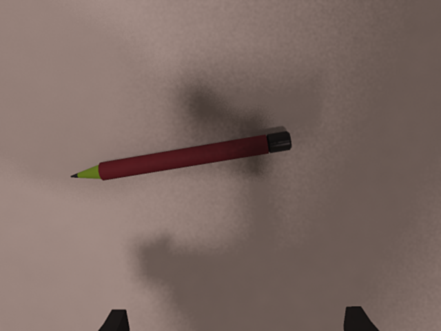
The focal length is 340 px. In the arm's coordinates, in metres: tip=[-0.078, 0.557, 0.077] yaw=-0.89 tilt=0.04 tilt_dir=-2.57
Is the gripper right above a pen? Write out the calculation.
Pen: at (189, 157)
Spot straight below the gripper: (232, 194)
Gap right in the image ≈ -0.020 m
Gap up in the image ≈ 0.026 m
Image right, in the arm's axes = (cos(yaw), sin(yaw)) = (cos(-0.89), sin(-0.89)) = (0.629, -0.777)
Image up, in the arm's axes = (-sin(yaw), cos(yaw)) = (0.777, 0.629)
Move = gap right × image right + gap up × image up = -0.020 × (0.629, -0.777) + 0.026 × (0.777, 0.629) = (0.008, 0.032) m
Goal = tip + move = (-0.078, 0.557) + (0.008, 0.032) = (-0.070, 0.589) m
Length of the move = √(0.008² + 0.032²) = 0.033 m
Lined up (within 0.02 m)? 0.033 ≥ 0.02, so no
